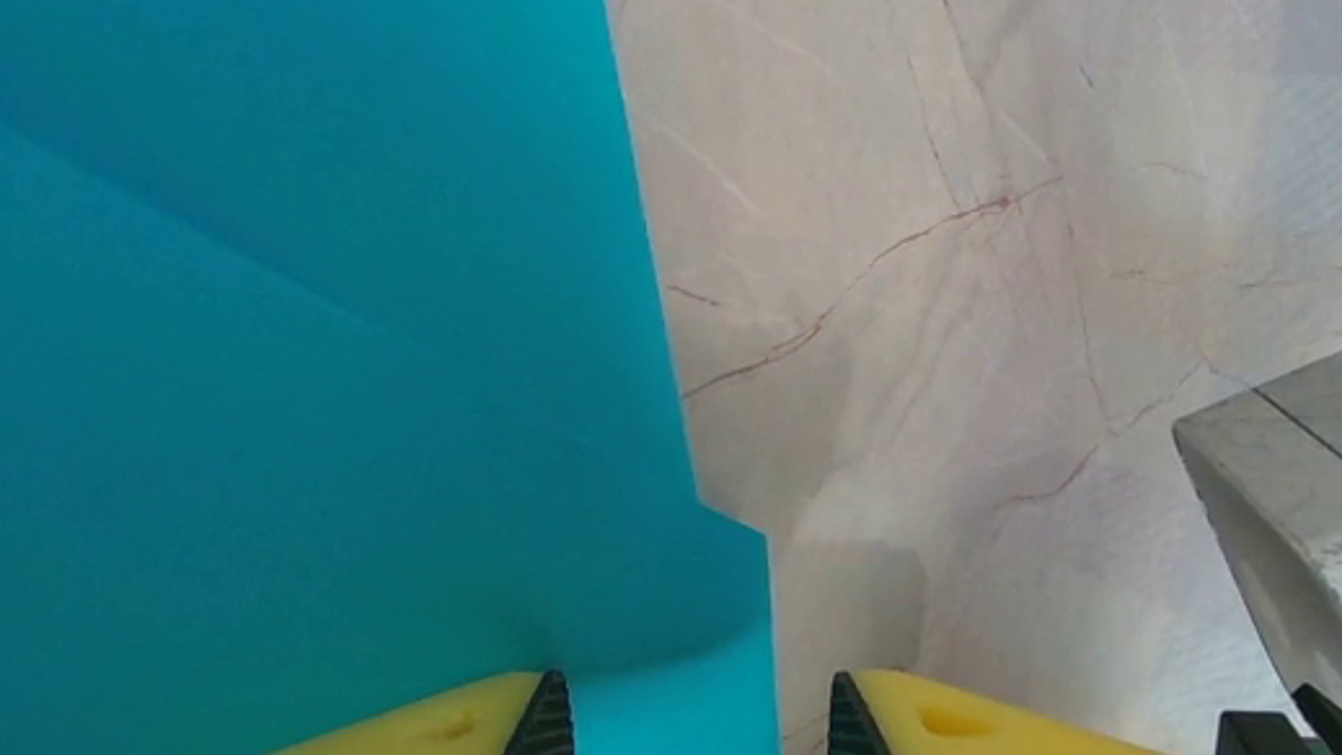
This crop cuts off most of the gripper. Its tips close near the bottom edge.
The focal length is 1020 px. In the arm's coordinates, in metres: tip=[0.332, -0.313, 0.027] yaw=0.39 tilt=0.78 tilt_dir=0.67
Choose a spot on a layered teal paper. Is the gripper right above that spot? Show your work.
Layered teal paper: at (277, 425)
Where the gripper would land: (633, 685)
Offset right in the picture ≈ -0.031 m
Offset up in the picture ≈ 0.034 m
Picture right, in the arm's axes = (cos(yaw), sin(yaw)) = (cos(0.39), sin(0.39)) = (0.925, 0.380)
Picture up, in the arm's axes = (-sin(yaw), cos(yaw)) = (-0.380, 0.925)
Move = offset right × picture right + offset up × picture up = -0.031 × (0.925, 0.380) + 0.034 × (-0.380, 0.925) = (-0.042, 0.020) m
Target = tip + move = (0.332, -0.313) + (-0.042, 0.020) = (0.290, -0.293) m
Distance to move = √((-0.042)² + 0.020²) = 0.047 m
Lined up (within 0.02 m)? 0.047 ≥ 0.02, so no
